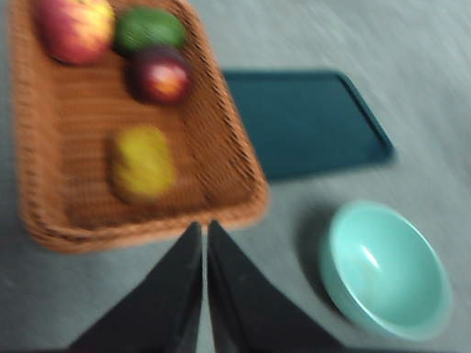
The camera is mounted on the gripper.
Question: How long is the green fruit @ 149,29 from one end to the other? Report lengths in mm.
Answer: 73 millimetres

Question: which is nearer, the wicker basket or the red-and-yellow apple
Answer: The wicker basket

